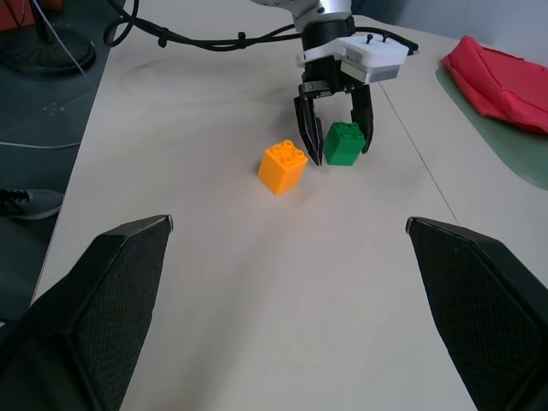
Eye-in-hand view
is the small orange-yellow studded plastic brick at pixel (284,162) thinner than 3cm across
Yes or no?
No.
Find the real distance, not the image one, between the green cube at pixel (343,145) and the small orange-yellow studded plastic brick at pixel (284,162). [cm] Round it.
~9cm.
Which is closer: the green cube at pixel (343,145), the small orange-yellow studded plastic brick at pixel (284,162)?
The small orange-yellow studded plastic brick.
